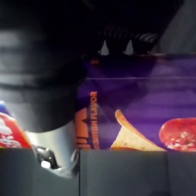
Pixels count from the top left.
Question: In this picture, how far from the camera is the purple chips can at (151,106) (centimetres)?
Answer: Maybe 7.1 cm.

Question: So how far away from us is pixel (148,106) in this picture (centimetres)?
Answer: It's roughly 7.1 cm from the lens.

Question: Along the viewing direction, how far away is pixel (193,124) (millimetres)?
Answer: 71 mm or so.

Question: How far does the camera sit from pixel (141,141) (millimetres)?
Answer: About 77 mm.

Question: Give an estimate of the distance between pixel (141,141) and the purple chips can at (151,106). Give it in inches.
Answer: It's about 0.9 in.

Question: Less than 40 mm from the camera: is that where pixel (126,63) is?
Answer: No.

